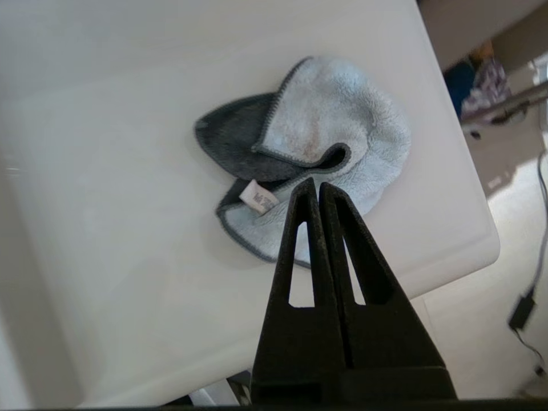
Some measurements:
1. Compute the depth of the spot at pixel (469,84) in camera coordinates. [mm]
~994 mm
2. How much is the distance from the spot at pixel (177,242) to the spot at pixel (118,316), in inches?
~3 in
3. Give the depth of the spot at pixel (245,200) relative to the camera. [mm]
~280 mm
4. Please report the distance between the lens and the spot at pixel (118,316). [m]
~0.29 m
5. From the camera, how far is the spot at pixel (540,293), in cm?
~122 cm
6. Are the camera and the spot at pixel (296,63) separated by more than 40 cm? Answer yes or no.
no
